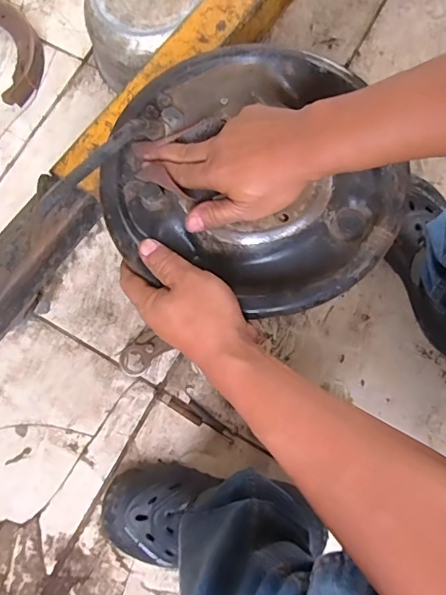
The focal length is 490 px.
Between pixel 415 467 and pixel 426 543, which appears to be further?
pixel 415 467

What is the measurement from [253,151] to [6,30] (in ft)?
2.281

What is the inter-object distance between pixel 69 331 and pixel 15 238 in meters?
0.187

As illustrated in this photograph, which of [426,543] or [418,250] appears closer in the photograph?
[426,543]

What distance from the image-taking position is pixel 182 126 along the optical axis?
44.9 centimetres

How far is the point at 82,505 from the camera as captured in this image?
69.5 centimetres

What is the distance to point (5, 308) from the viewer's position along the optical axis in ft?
1.967

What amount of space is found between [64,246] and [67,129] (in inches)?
10.66

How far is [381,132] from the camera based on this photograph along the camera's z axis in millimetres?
319

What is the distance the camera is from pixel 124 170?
442mm

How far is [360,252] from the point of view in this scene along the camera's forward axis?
394 mm

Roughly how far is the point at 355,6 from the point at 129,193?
63.2 centimetres

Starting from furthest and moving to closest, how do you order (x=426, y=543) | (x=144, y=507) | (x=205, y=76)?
(x=144, y=507), (x=205, y=76), (x=426, y=543)

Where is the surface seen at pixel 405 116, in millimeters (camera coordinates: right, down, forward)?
(120, -119, 309)

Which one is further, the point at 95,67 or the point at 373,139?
the point at 95,67

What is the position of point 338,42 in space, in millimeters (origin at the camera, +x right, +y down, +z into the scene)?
(196, -434, 794)

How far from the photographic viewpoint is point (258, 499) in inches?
20.22

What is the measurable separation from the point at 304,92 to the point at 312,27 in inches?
16.85

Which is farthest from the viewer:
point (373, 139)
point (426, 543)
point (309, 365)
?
point (309, 365)

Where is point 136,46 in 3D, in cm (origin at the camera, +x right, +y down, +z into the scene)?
(-12.6, -36.6, 68.6)

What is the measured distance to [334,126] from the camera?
0.332 m

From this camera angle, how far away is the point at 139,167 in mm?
438

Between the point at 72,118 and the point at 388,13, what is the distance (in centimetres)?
57.0
